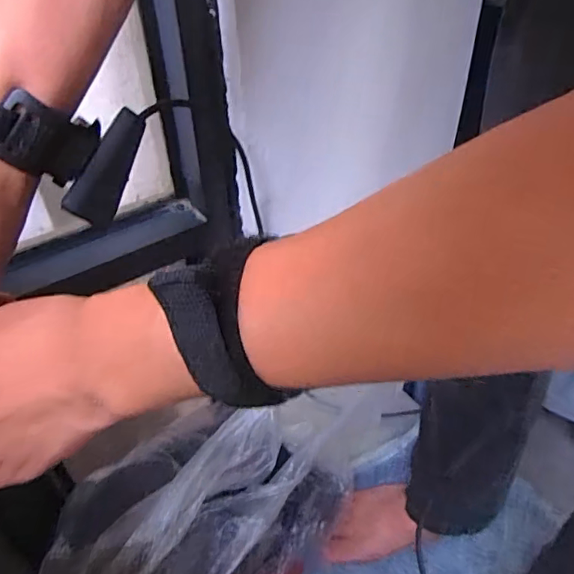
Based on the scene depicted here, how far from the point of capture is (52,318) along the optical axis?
0.23 meters

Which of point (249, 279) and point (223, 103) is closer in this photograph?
point (249, 279)

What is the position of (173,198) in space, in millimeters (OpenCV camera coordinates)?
(-110, -85, 493)

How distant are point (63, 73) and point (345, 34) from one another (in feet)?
0.84

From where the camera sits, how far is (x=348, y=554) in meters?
0.65

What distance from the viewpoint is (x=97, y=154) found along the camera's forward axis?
0.29 m

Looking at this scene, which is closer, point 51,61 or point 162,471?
point 51,61

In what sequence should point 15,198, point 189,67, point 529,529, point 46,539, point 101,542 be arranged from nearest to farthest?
point 15,198 < point 189,67 < point 101,542 < point 46,539 < point 529,529

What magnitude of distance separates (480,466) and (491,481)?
21mm

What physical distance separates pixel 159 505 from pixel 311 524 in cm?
22.8

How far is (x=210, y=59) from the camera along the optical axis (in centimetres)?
39.4

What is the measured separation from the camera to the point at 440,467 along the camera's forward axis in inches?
23.41

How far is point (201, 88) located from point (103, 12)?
163 millimetres

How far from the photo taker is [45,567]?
0.47m

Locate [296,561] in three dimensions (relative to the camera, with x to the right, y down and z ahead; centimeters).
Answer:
(1.1, 32.0, 59.3)

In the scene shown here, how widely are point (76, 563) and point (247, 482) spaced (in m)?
0.17

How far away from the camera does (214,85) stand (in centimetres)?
40.4

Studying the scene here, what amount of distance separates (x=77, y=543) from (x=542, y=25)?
1.830ft

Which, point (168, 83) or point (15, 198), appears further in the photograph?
point (168, 83)

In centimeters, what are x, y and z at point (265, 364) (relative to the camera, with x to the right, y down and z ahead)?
(-0.7, 2.4, 16.0)

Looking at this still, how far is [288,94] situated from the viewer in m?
0.42

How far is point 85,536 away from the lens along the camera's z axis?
0.48 meters

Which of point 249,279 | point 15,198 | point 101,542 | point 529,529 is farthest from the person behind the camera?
point 529,529
